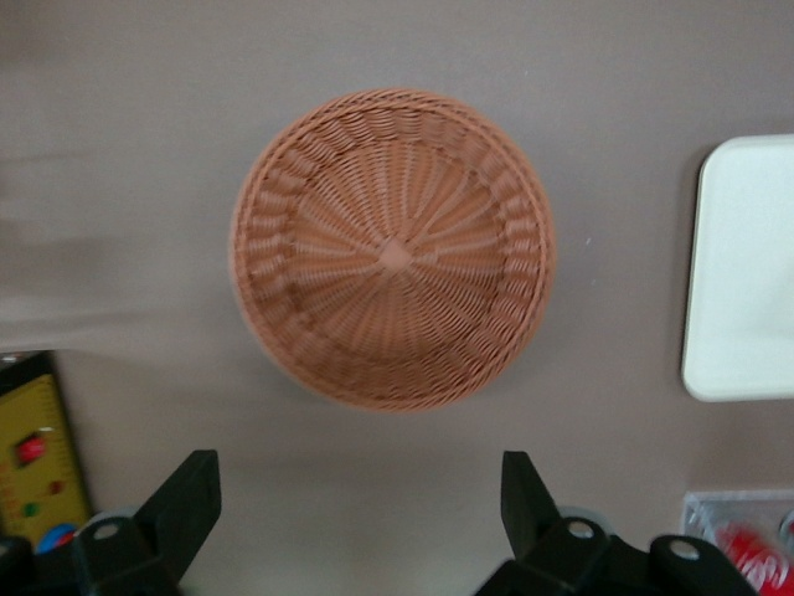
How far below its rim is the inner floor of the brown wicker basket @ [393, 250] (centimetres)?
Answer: 4.8
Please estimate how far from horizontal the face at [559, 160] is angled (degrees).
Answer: 0
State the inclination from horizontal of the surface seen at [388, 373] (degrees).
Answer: 57
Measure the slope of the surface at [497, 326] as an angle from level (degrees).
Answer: 59
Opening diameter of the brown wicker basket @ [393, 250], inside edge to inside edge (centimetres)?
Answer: 27.4
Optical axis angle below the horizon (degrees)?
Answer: 77
